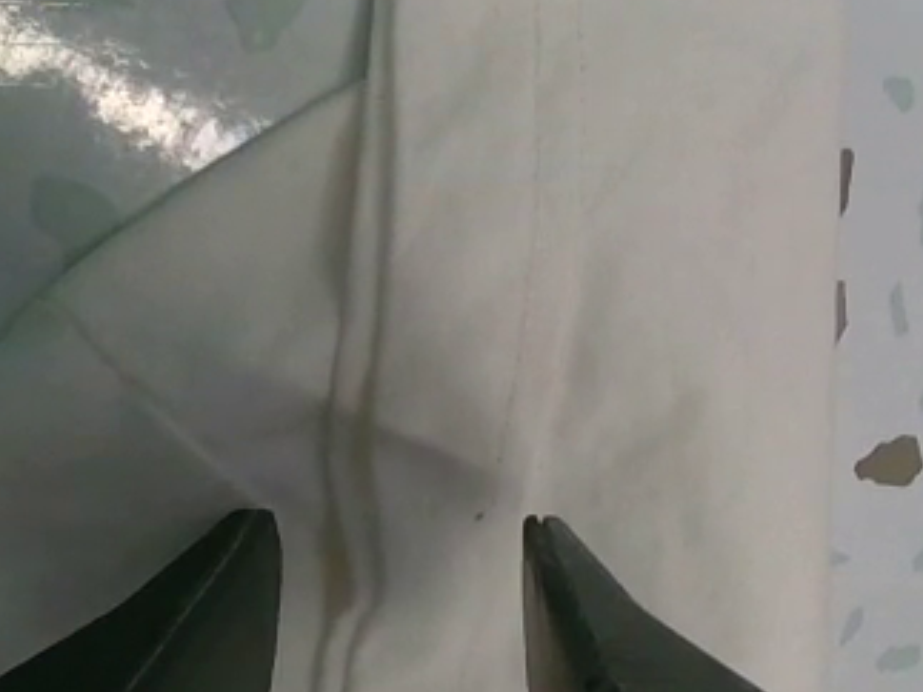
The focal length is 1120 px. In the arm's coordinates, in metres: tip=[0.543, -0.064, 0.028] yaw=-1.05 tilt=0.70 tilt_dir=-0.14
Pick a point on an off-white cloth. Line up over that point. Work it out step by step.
Off-white cloth: pixel (518, 278)
Spot straight below the gripper: (368, 509)
Gap right in the picture: about 0.022 m
Gap up in the picture: about 0.031 m
Picture right, in the arm's axes = (cos(yaw), sin(yaw)) = (cos(-1.05), sin(-1.05)) = (0.498, -0.867)
Picture up, in the arm's axes = (-sin(yaw), cos(yaw)) = (0.867, 0.498)
Move = gap right * picture right + gap up * picture up = 0.022 * (0.498, -0.867) + 0.031 * (0.867, 0.498) = (0.038, -0.004) m
Target = tip + move = (0.543, -0.064) + (0.038, -0.004) = (0.581, -0.068) m
Distance to move = sqrt(0.038^2 + (-0.004)^2) = 0.038 m
Lined up already (within 0.02 m)? 0.038 >= 0.02, so no
